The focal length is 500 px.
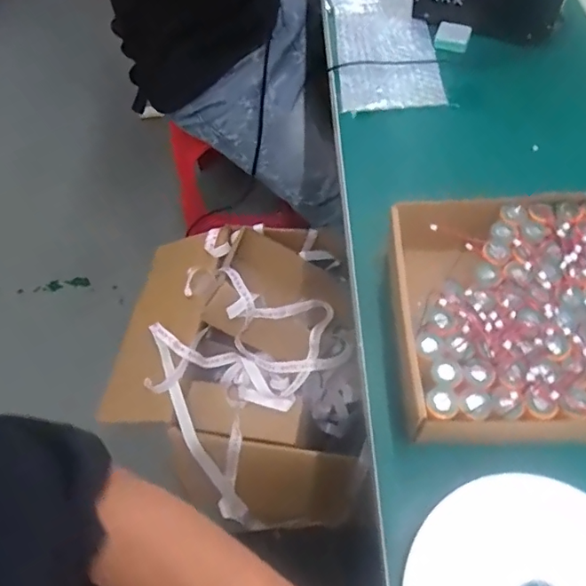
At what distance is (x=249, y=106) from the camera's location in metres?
0.876

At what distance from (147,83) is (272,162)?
270 mm

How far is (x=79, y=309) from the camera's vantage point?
52.95 inches

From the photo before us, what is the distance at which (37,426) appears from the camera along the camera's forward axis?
32.3 centimetres

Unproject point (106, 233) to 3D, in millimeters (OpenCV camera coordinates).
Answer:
(-491, -160, 1323)

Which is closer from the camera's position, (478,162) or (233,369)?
(478,162)

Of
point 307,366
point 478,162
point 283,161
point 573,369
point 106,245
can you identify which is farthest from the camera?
point 106,245

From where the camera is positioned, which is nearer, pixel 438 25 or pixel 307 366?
pixel 438 25

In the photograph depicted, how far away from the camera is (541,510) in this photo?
0.361 m

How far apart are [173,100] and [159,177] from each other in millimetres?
325

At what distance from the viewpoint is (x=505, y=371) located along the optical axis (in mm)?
352

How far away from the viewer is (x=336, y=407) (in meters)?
0.795

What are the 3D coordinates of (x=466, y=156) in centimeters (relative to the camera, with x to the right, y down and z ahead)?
(20.2, -15.9, 56.7)

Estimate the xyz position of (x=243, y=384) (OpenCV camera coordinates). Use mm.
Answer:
(-74, 136, 769)

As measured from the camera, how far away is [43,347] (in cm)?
137.2

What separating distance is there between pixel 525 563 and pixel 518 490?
0.044 metres

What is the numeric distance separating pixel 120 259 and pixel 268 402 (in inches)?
29.31

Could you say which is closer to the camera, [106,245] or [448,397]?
[448,397]

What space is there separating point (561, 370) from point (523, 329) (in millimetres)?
36

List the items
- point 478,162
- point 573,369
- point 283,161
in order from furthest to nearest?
point 283,161 → point 478,162 → point 573,369

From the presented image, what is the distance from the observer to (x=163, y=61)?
834mm

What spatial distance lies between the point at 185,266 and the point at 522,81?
0.591m

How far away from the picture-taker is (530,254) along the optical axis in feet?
1.282
